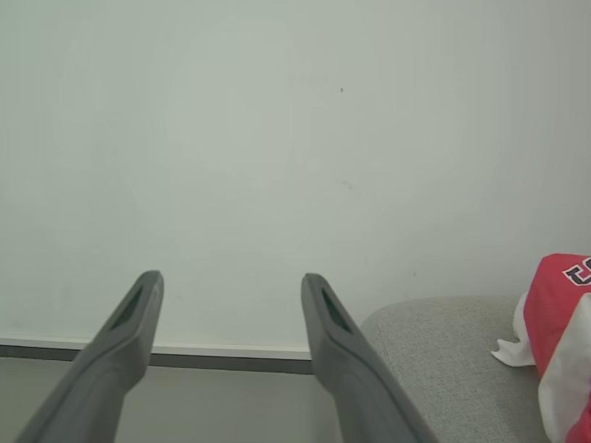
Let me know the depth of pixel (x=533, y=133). It's about 636 mm away.
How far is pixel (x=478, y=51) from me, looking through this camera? 600 mm from the camera.
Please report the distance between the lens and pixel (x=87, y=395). That's 60 mm.
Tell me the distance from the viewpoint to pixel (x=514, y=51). About 599 mm.
